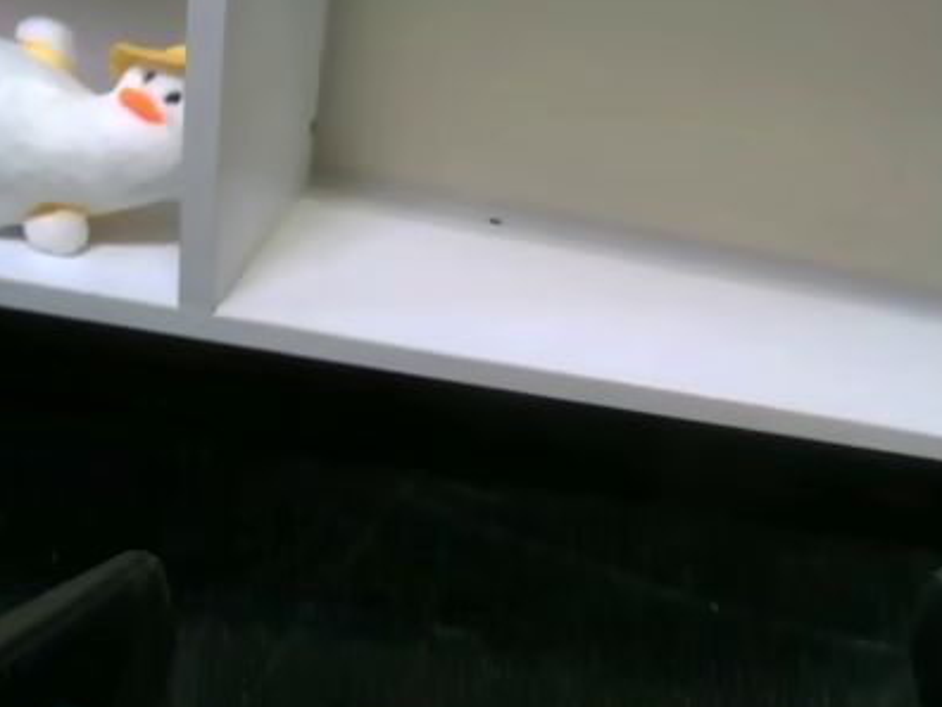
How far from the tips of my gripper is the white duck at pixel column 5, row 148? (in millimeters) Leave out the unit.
285
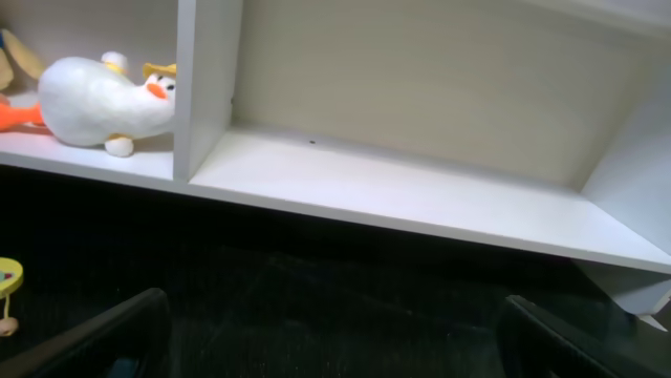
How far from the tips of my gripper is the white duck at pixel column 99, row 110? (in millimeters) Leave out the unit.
284
